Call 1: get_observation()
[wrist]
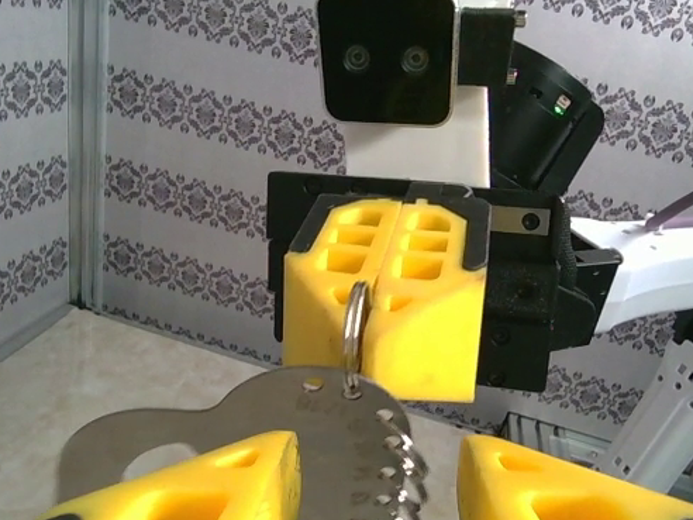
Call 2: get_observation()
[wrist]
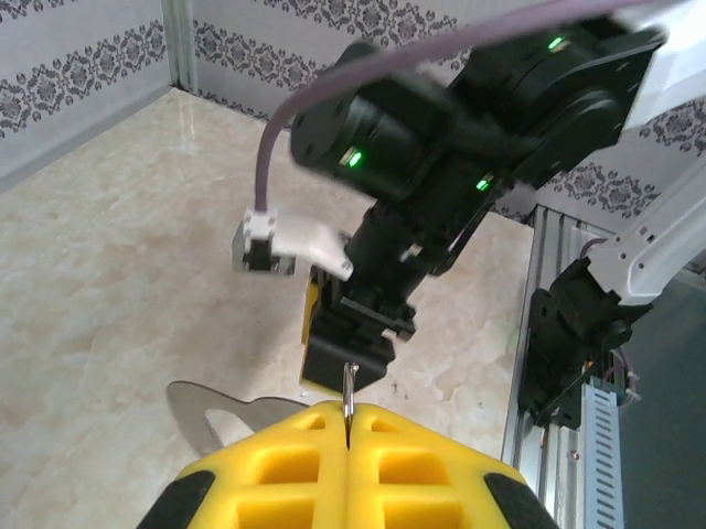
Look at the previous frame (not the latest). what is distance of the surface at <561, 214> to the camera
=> Looks like 7.3 inches.
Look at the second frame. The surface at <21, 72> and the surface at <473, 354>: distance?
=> I'd say 27.9 inches.
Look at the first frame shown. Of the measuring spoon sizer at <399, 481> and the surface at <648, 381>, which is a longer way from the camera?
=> The surface at <648, 381>, it's more distant.
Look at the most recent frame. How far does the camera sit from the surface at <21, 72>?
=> About 23.0 inches.
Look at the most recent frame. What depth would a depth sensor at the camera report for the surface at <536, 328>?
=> 21.5 inches or so.
